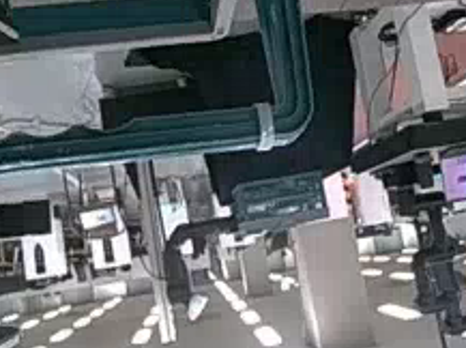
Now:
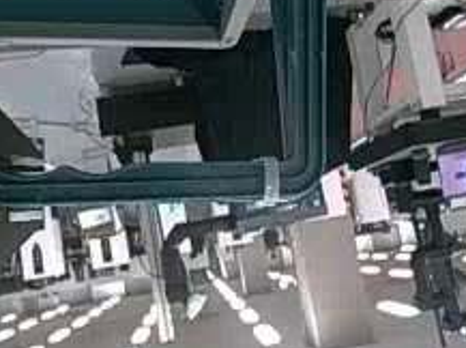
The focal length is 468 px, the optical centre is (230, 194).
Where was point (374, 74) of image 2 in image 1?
[377, 76]
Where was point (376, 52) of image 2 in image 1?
[379, 54]
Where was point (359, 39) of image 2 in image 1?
[362, 42]
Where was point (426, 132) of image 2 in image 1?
[428, 135]
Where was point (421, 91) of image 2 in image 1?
[424, 93]
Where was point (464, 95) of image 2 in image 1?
out of view
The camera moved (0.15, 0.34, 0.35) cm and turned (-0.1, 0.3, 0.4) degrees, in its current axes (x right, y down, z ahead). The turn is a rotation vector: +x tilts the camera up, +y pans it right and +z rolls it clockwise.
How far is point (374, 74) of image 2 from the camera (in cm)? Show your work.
Same point in image 1: (377, 76)
Lens distortion: small
Without the rotation = (377, 76) rotated by (0.1, -0.3, -0.4) degrees = (374, 74)
Disparity in x = 374 - 374 = 0 px, too small to triangulate
Depth ≈ 216.0 cm
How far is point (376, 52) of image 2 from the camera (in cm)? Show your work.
Same point in image 1: (379, 54)
Lens distortion: small
Without the rotation = (379, 54) rotated by (0.1, -0.3, -0.4) degrees = (375, 52)
Disparity in x = 375 - 376 = -1 px, too small to triangulate
Depth ≈ 211.4 cm
